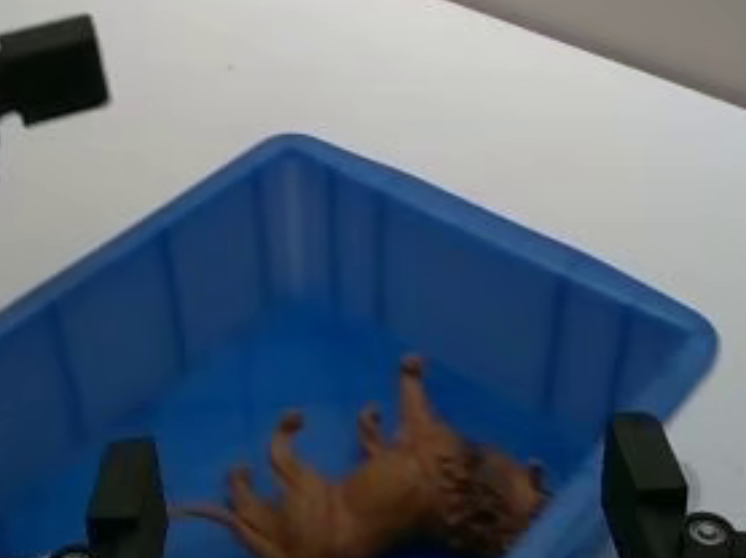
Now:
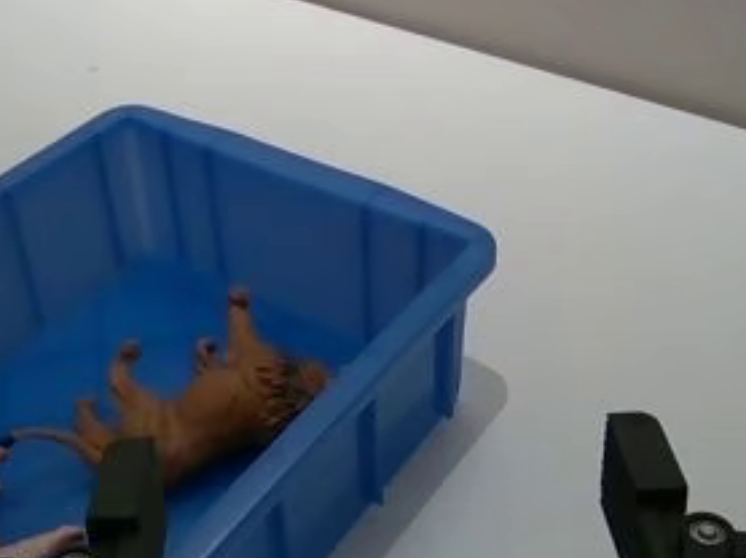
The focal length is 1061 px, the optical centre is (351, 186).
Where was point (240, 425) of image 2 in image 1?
[415, 520]
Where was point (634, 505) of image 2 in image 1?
on the gripper
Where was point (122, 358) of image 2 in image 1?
[282, 428]
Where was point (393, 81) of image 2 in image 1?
[553, 102]
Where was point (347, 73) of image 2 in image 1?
[503, 89]
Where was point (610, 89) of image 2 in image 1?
out of view
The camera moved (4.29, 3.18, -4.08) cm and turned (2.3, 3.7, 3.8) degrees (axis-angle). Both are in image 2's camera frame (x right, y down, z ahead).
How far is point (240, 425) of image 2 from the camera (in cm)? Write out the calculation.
Same point in image 1: (415, 520)
Lens distortion: small
With the camera's turn undone = (415, 520) rotated by (-2.3, -3.7, -3.8) degrees = (370, 564)
Disparity in y = 564 - 425 = 139 px
Pixels from centre = 564 - 186 = 378 px
Depth = (focal length * move down - pixels from centre * move ahead) / disparity = (1061 * 3.18 - 378 * (-4.08)) / 139 = (3373.98 - (-1542.24)) / 139 = 4916.22 / 139 = 35.4 cm
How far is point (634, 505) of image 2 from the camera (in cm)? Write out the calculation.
Same point in image 1: it moves with the camera, so can't triangulate
Estimated depth ~ 15.9 cm
